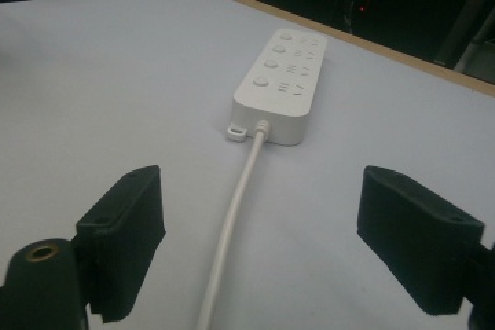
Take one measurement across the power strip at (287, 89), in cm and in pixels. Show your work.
Physical size ≈ 6.5 cm
Edge pixels: (245, 79), (313, 96)
Apparent size = √((313 − 245)² + (96 − 79)²) = 70 px
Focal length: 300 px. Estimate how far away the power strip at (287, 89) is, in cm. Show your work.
Distance = focal length × physical size / apparent size = 300 × 6.5 / 70 = 27.9 cm
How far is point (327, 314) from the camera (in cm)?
16.0
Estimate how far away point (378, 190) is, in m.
0.088
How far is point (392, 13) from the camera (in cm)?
146.4
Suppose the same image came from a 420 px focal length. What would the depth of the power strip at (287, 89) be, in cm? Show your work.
Distance = focal length × physical size / apparent size = 420 × 6.5 / 70 = 39.0 cm
